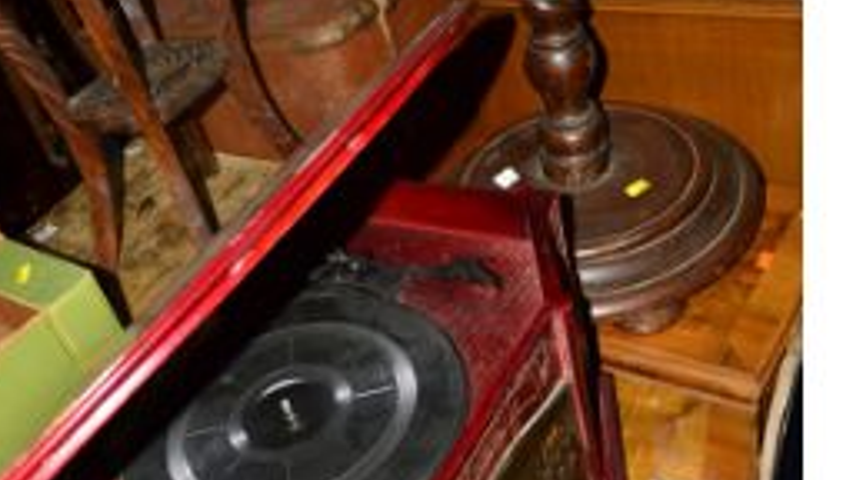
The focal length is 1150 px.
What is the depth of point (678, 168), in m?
1.141
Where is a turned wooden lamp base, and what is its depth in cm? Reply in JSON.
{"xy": [644, 211], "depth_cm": 110.5}
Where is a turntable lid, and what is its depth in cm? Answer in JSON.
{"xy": [211, 275], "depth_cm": 65.6}
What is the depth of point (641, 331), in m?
1.143
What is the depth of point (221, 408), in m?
0.856
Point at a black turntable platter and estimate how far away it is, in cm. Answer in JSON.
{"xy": [304, 438], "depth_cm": 81.5}
